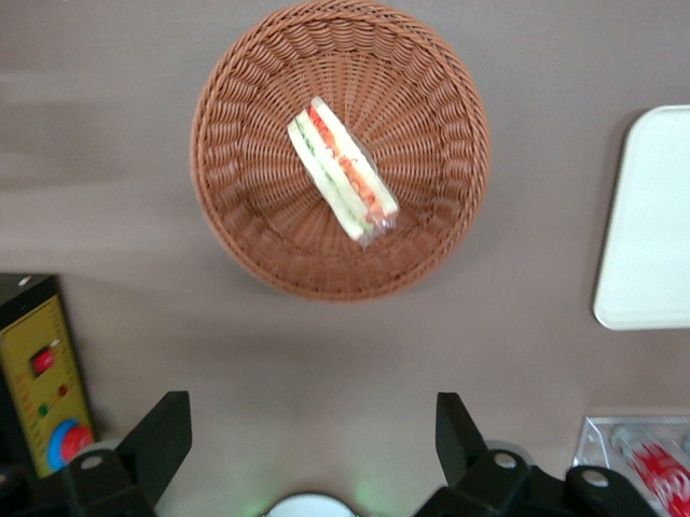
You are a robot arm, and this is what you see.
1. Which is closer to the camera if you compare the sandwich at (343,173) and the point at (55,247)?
sandwich at (343,173)
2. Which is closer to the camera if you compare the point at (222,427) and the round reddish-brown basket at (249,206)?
round reddish-brown basket at (249,206)
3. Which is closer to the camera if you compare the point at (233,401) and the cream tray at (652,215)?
cream tray at (652,215)
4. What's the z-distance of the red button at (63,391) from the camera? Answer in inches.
20.3
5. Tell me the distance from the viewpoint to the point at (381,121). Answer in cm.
43.2
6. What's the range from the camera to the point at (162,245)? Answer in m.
0.497
